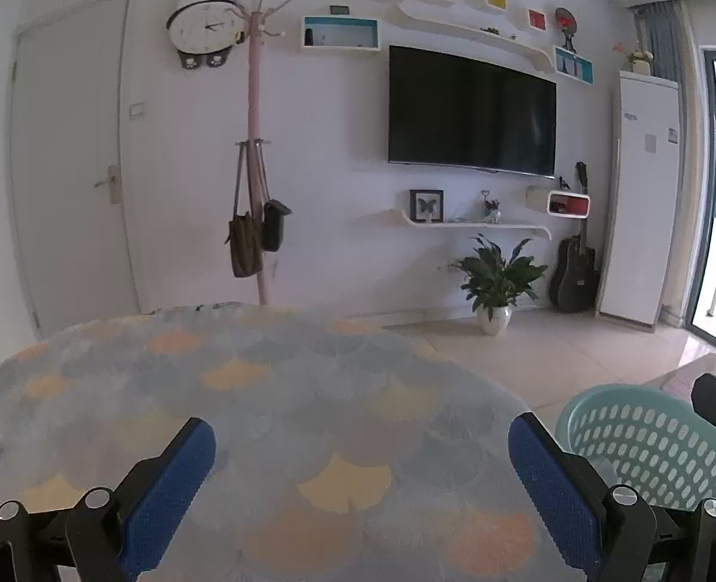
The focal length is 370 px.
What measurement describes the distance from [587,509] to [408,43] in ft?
6.648

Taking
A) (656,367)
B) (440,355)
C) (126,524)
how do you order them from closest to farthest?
1. (126,524)
2. (440,355)
3. (656,367)

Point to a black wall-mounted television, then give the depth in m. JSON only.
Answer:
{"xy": [471, 113], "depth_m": 1.726}

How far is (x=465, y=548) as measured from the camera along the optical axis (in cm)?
15.3

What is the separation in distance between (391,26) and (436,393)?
1901mm

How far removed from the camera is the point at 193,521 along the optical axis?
0.165 m

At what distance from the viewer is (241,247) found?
141.4cm

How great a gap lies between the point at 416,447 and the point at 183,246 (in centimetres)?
172.8

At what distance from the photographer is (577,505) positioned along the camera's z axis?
0.198ft

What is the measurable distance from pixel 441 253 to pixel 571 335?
936 millimetres

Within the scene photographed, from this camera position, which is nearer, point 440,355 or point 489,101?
point 440,355

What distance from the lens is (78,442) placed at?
200 millimetres

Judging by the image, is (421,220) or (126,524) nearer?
(126,524)

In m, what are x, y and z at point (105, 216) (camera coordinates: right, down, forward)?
(-1.275, -0.402, 1.521)

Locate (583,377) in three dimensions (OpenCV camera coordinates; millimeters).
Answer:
(1087, 401, 1504)

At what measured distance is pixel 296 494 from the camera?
0.632 ft

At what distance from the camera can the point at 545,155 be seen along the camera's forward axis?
1895mm

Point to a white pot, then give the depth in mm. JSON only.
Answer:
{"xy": [494, 322], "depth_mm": 1908}

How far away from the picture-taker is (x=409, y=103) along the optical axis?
164.7 cm

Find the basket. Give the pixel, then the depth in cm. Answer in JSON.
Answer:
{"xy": [644, 430], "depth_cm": 35.8}

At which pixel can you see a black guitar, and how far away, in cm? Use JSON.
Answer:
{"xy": [575, 275], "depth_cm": 217.1}
